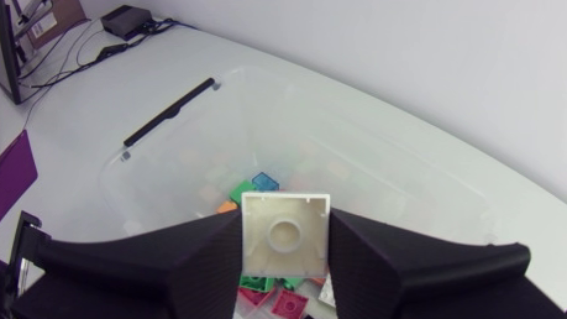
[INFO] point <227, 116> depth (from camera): 11 in
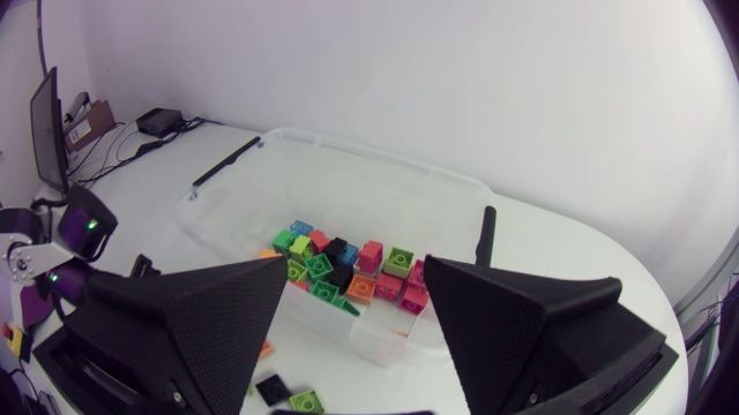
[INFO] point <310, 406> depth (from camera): 8 in
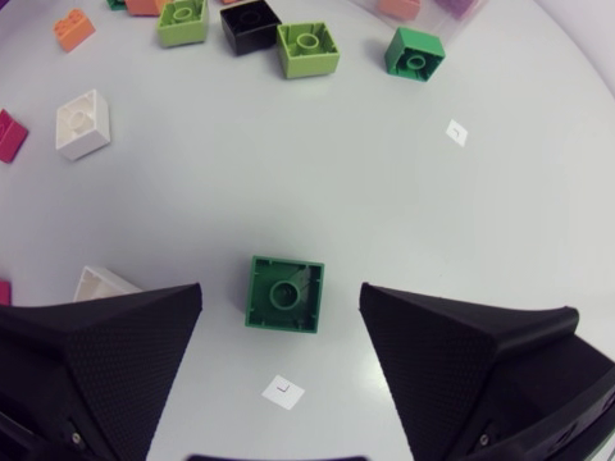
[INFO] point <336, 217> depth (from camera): 6 in
